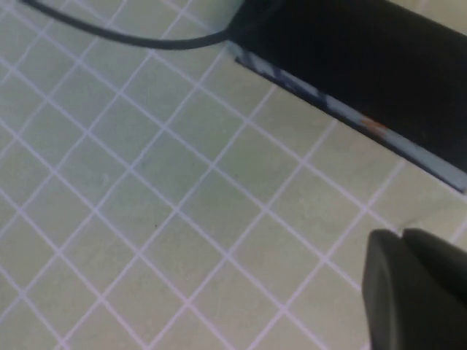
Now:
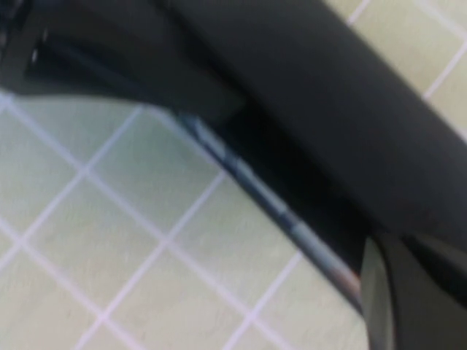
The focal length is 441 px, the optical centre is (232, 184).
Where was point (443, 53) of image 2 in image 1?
out of view
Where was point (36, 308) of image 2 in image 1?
[170, 164]
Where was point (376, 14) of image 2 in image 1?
out of view
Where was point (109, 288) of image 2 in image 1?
[211, 152]
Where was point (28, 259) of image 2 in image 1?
[165, 137]
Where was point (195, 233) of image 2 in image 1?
[263, 118]
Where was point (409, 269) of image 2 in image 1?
on the gripper
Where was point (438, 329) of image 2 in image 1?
on the gripper
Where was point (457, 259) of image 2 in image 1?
on the gripper
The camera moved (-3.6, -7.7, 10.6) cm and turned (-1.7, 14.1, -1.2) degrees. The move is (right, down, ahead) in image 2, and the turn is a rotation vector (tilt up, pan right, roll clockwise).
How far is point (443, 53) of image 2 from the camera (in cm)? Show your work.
Match in image 1: out of view, so can't triangulate
Estimated depth ≈ 20.4 cm
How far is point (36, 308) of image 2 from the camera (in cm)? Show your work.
Match in image 1: (170, 164)
Lens distortion: small
Corrected for the turn = (170, 164) rotated by (1.7, -14.1, 1.2) degrees = (53, 146)
Parallax in y = 146 - 308 = -162 px
Pixels from centre = 146 - 184 = -38 px
Depth = (focal length × move down - pixels from centre × move ahead) / parallax = (441 × (-7.7) - (-38) × 10.6) / (-162) = (-3395.7 - (-402.8)) / (-162) = -2992.9 / (-162) = 18.5 cm
